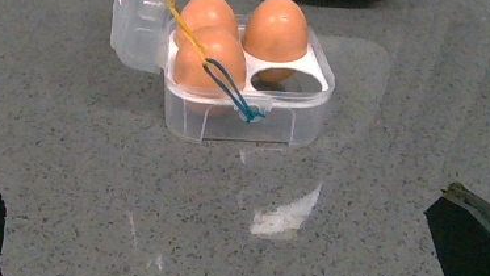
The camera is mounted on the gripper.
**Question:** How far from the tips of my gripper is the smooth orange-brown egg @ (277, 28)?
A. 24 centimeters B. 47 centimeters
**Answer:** A.

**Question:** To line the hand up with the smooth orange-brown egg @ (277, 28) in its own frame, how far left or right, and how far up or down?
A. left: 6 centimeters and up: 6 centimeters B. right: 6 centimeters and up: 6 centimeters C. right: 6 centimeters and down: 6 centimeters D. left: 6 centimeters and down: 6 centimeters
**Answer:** C.

